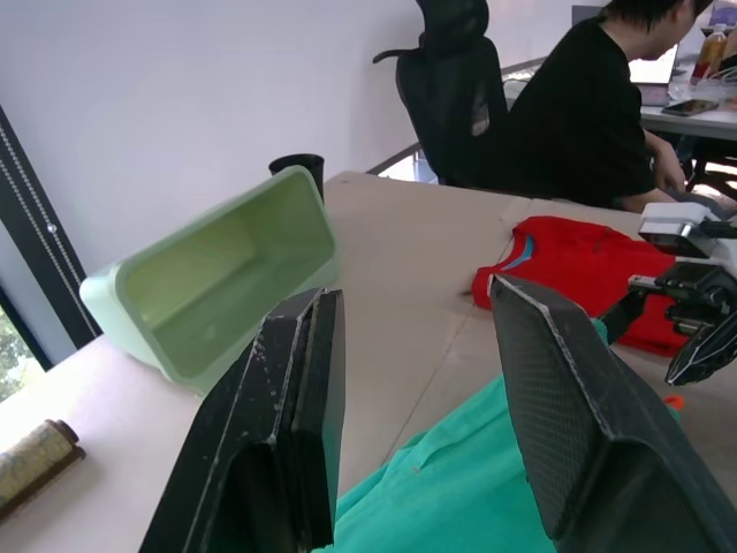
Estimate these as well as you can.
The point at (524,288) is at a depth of 0.085m.
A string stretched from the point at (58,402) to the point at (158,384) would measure 0.107m.
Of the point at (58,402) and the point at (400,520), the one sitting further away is the point at (58,402).
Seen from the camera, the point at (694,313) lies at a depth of 0.333m.
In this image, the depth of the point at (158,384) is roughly 0.478m.
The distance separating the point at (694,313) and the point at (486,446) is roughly 0.184m.
